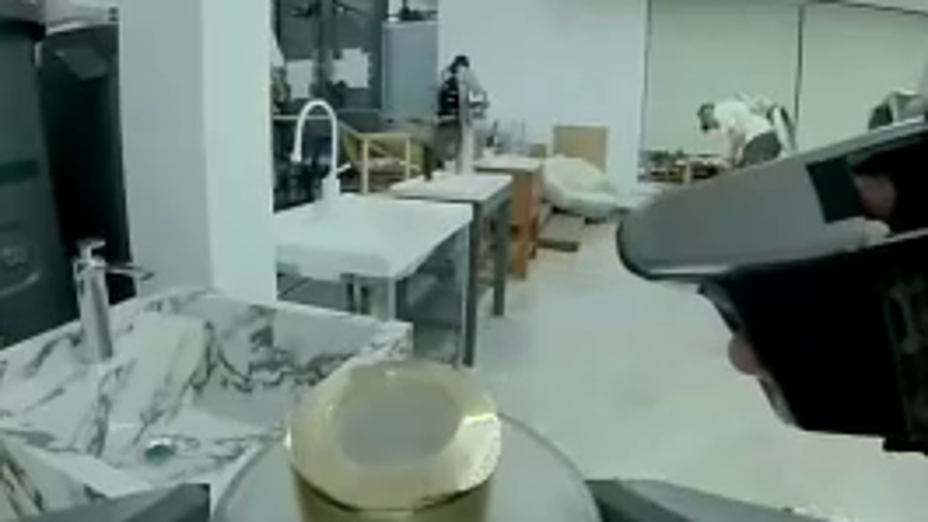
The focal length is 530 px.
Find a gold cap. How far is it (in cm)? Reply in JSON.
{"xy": [397, 474], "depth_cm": 6.5}
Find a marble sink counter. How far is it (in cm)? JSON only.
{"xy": [152, 397], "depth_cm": 73.8}
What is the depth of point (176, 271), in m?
1.041
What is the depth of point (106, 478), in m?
0.397
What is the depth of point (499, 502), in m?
0.078
